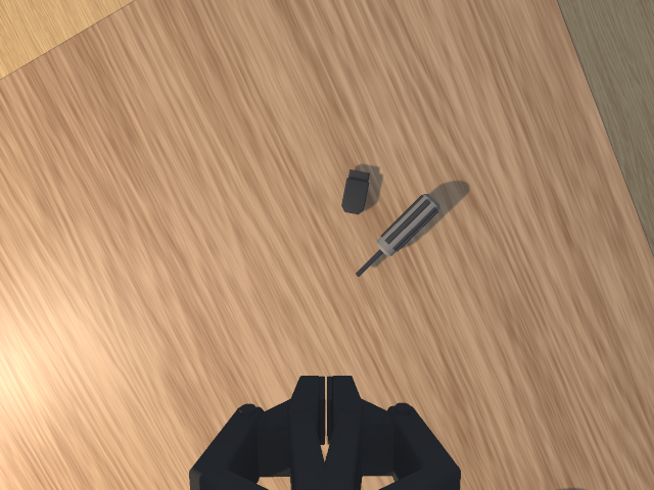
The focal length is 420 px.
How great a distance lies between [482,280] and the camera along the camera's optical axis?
452mm

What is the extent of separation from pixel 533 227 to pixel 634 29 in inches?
32.43

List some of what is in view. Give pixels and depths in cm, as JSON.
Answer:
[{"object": "screwdriver", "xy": [404, 229], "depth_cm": 42.8}, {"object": "plug", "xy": [356, 192], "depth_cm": 43.9}]

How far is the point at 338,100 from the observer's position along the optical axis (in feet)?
1.429

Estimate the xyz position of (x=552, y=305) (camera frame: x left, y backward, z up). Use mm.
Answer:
(-240, -450, -65)

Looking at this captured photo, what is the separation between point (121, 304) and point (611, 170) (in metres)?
0.551

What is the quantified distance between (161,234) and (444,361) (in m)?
0.348

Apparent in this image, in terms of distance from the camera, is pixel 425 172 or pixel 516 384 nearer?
pixel 425 172

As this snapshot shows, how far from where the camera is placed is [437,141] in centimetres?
43.3

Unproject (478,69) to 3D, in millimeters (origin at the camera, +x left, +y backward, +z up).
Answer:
(-151, -419, 174)

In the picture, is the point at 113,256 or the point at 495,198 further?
the point at 113,256

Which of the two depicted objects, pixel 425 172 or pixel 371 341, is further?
pixel 371 341

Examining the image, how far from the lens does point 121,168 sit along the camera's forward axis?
1.537 feet

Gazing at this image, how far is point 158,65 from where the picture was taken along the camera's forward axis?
446mm

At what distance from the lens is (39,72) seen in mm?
459

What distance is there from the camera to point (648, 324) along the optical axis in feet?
1.457

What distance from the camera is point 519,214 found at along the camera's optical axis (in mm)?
438

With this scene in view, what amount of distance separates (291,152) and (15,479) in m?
0.555
